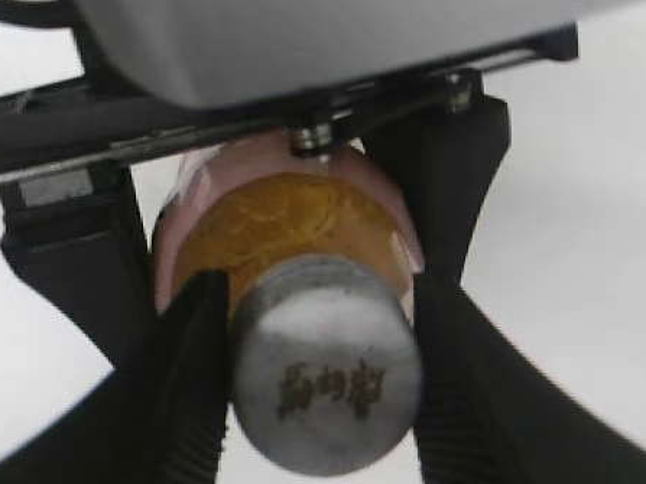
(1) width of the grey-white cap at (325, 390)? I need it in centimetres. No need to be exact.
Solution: 3 centimetres
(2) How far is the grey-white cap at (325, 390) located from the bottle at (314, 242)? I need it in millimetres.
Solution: 36 millimetres
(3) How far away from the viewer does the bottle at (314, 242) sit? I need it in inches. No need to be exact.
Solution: 5 inches
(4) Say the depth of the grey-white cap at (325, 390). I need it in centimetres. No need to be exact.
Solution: 10 centimetres
